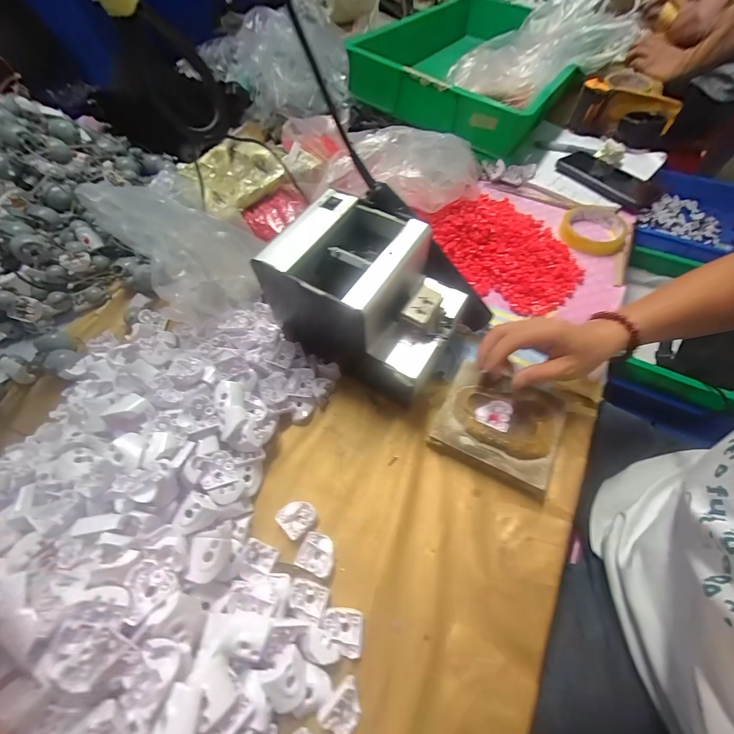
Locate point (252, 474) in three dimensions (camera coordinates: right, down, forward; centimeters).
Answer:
(-11.6, 10.9, 32.2)

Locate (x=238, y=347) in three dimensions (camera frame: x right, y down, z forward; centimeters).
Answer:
(-15.3, -2.3, 37.9)

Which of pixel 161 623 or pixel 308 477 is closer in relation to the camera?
pixel 161 623

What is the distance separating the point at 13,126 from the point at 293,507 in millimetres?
764

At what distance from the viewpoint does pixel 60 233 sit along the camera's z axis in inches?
19.36

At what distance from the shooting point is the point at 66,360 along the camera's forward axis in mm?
407

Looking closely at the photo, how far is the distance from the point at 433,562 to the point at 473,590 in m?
0.040

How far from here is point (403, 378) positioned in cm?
30.2

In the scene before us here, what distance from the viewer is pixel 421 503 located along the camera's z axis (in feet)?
1.040

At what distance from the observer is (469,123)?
0.591 m

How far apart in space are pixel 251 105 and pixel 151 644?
105.2 cm

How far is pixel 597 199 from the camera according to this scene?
55.7 cm

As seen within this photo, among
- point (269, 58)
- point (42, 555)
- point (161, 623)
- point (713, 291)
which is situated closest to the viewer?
point (161, 623)

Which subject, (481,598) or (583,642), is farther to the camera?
(583,642)

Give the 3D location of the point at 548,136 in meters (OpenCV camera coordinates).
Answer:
(0.378, -0.479, 0.662)

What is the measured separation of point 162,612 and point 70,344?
39.9 centimetres

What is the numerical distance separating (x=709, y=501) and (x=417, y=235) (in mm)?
316

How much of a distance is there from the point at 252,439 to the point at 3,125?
69.3cm

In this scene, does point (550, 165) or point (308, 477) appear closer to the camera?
point (308, 477)

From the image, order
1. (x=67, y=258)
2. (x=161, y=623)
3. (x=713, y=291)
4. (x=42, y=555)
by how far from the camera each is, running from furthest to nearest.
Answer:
(x=67, y=258), (x=713, y=291), (x=42, y=555), (x=161, y=623)

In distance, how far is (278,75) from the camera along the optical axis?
72.7 centimetres

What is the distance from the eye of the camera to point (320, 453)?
0.345 m

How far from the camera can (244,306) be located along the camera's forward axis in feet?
1.469
